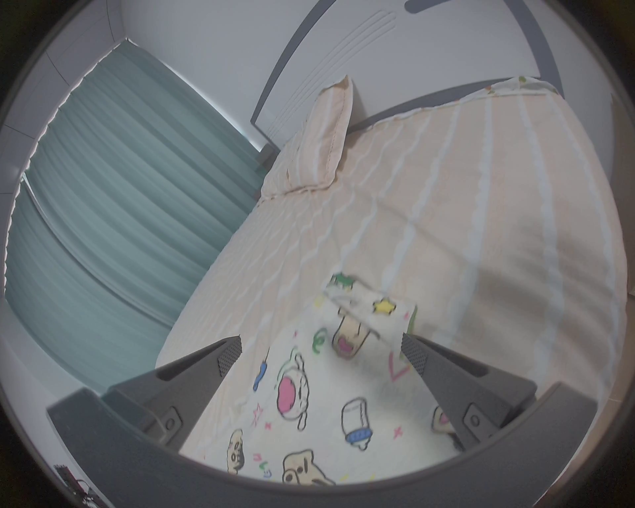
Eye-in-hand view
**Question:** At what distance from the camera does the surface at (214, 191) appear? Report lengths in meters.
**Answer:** ~1.255 m

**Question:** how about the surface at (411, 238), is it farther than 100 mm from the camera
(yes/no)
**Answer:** yes

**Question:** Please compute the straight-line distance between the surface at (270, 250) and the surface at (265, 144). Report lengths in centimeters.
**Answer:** ~123.8 cm

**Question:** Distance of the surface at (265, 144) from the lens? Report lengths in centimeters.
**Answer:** ~123.0 cm

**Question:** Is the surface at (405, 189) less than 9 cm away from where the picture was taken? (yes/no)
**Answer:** no

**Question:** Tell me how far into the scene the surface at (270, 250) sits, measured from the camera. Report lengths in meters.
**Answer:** ~0.433 m

